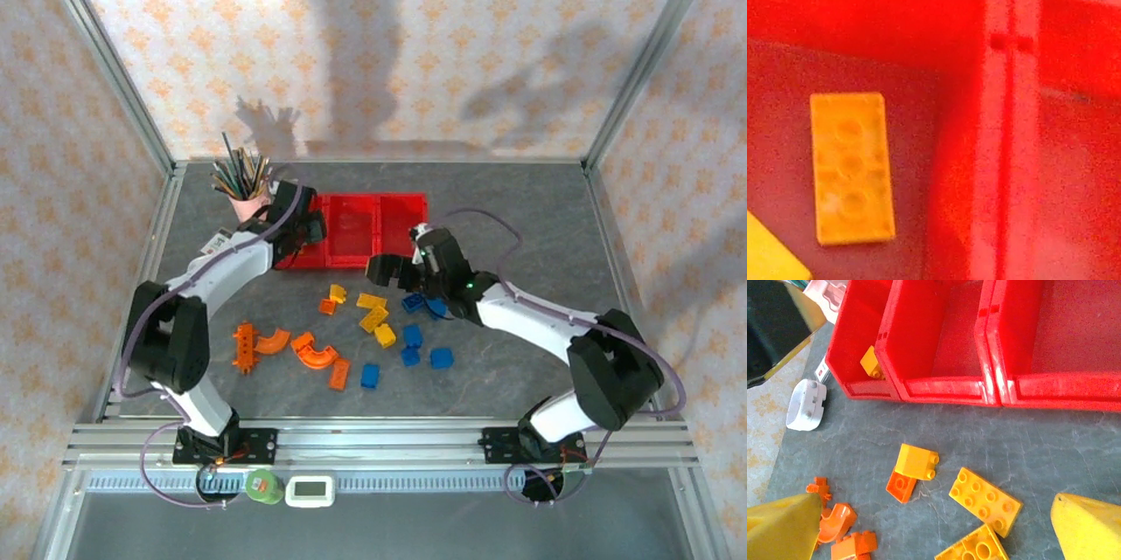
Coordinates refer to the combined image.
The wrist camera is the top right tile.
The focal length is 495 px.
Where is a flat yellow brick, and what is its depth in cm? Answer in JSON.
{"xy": [851, 167], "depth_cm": 20.7}
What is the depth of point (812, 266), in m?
0.217
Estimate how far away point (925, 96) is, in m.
0.248
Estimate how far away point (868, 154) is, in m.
0.210
